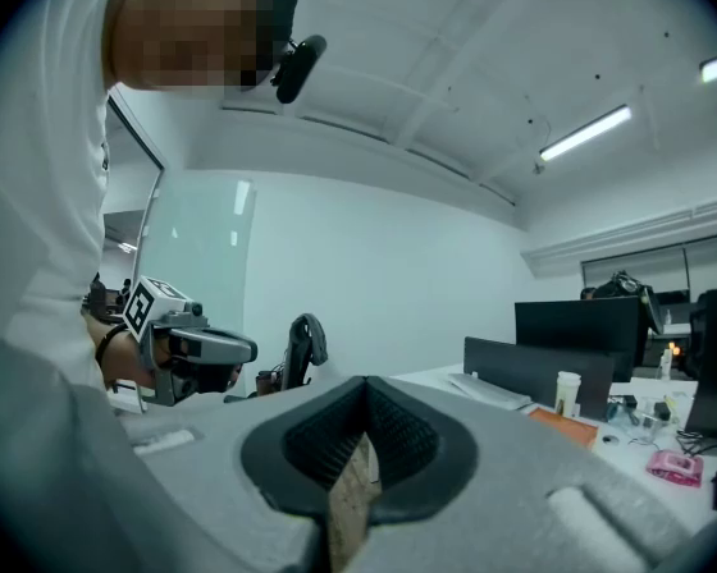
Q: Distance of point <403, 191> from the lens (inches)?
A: 88.5
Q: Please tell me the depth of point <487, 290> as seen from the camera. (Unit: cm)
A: 235.7
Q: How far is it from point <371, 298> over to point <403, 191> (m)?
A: 1.448
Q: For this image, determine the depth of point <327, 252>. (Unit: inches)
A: 71.5
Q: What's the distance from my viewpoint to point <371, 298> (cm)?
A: 188.2
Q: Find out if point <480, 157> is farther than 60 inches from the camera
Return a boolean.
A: True
